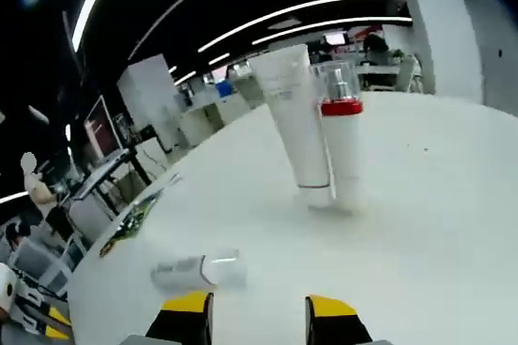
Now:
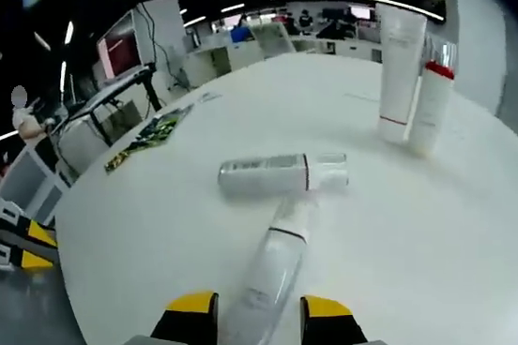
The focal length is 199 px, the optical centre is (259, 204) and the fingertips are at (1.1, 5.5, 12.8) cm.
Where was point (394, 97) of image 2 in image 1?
[303, 159]
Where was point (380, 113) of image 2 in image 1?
[296, 181]
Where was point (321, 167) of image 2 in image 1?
[216, 266]
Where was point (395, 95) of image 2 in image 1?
[303, 155]
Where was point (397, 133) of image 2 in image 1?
[319, 196]
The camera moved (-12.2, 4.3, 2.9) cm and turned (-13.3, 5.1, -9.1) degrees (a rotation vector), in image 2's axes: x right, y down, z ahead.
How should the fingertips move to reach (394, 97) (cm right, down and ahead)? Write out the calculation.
Match in image 1: (303, 159)
Lens distortion: too large to triangulate
Depth ≈ 16.8 cm
Right of the camera ≈ 15.8 cm
Down from the camera ≈ -12.6 cm
Offset = (right, down, depth) − fingertips = (15.8, -12.6, 16.8) − (1.1, 5.5, 12.8) = (14.7, -18.1, 4.0) cm
Between the fingers? no
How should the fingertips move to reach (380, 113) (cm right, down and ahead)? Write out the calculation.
Match in image 1: (296, 181)
Lens distortion: too large to triangulate
Depth ≈ 20.3 cm
Right of the camera ≈ 15.6 cm
Down from the camera ≈ -11.8 cm
Offset = (right, down, depth) − fingertips = (15.6, -11.8, 20.3) − (1.1, 5.5, 12.8) = (14.5, -17.3, 7.5) cm
Between the fingers? no
